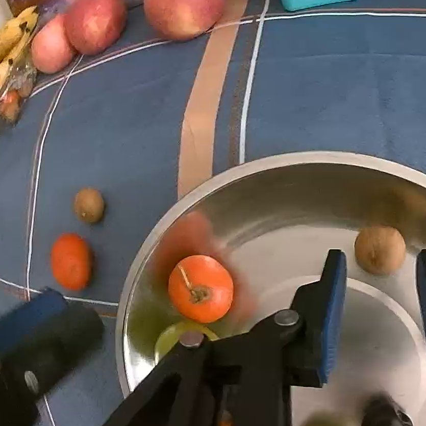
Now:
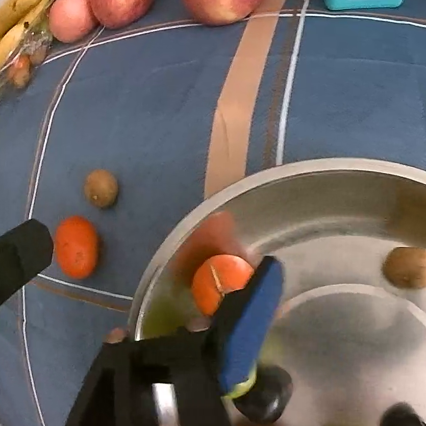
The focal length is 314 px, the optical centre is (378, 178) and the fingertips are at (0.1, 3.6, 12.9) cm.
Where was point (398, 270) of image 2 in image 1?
[364, 256]
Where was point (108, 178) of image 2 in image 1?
[94, 195]
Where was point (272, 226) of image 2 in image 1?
[239, 222]
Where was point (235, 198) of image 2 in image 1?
[200, 200]
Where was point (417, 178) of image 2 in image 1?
[372, 166]
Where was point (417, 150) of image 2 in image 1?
[374, 137]
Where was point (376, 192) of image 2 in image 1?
[335, 181]
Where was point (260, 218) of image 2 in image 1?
[227, 217]
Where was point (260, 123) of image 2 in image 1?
[223, 128]
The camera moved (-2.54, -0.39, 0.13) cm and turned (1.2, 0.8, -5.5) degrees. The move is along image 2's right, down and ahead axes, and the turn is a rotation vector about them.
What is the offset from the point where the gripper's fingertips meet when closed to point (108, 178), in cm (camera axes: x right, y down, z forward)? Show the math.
In image 1: (94, 195)
Lens distortion: too large to triangulate
Depth by eye ≈ 14.0 cm
Right of the camera ≈ -16.6 cm
Down from the camera ≈ 0.0 cm
From the fingertips = (right, down, depth) - fingertips = (-16.6, 0.0, 14.0) - (0.1, 3.6, 12.9) = (-16.7, -3.6, 1.1) cm
Would the fingertips close on that exact spot? no
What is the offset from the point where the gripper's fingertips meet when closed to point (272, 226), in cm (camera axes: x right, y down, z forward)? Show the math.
In image 1: (239, 222)
Lens distortion: too large to triangulate
Depth by eye ≈ 15.2 cm
Right of the camera ≈ -5.4 cm
Down from the camera ≈ 2.4 cm
From the fingertips = (right, down, depth) - fingertips = (-5.4, 2.4, 15.2) - (0.1, 3.6, 12.9) = (-5.5, -1.2, 2.3) cm
Would the fingertips close on that exact spot? no
